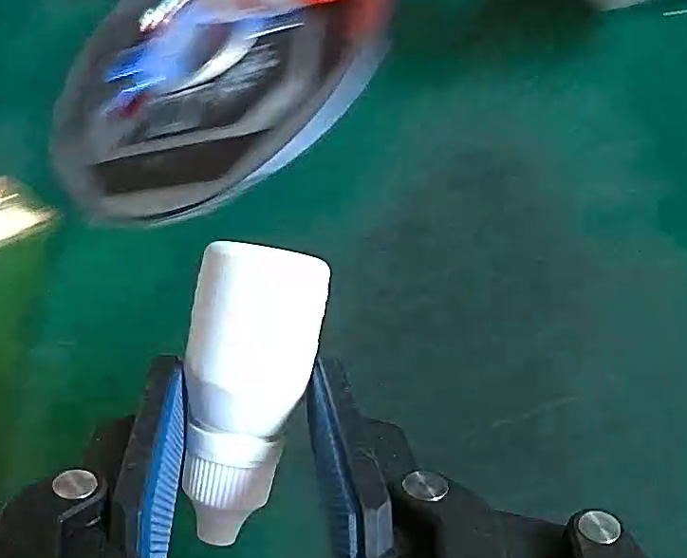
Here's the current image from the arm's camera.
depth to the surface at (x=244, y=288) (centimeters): 10.1
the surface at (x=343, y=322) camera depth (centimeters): 18.1
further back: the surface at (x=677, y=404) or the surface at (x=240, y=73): surface at (x=240, y=73)
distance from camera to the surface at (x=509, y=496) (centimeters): 14.3
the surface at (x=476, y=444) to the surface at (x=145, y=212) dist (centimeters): 16.3
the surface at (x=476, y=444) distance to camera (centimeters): 15.1
